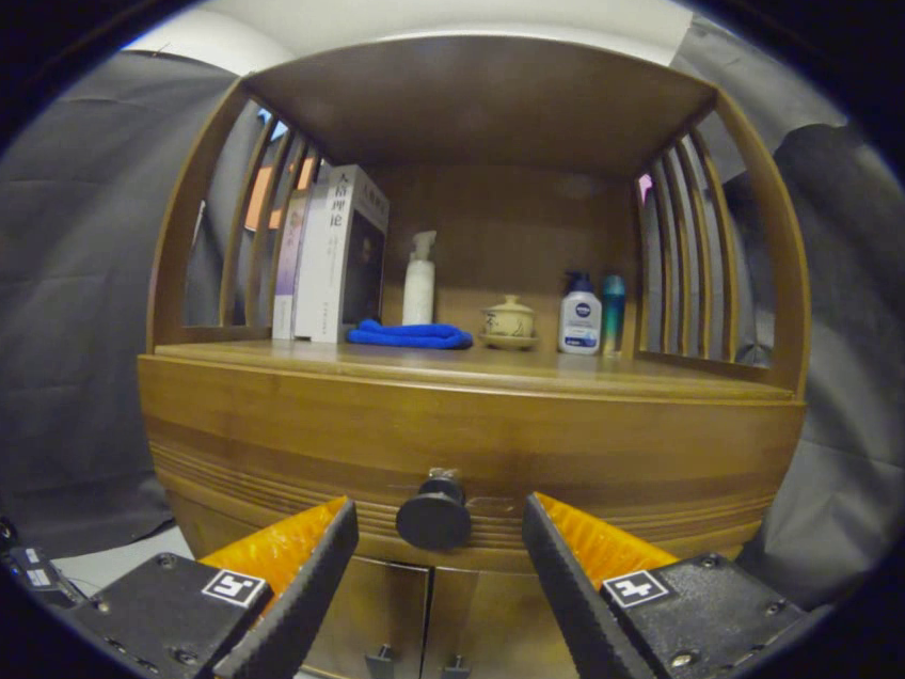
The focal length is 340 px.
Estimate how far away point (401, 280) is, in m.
0.53
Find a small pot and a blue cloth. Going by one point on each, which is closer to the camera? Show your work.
Small pot: pixel (509, 320), depth ~ 43.7 cm
Blue cloth: pixel (419, 336), depth ~ 39.8 cm
Depths: 39.8 < 43.7
Closer to the camera: blue cloth
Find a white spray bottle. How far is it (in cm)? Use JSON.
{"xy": [419, 283], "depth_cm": 48.6}
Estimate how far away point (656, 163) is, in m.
0.35
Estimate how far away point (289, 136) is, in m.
0.35
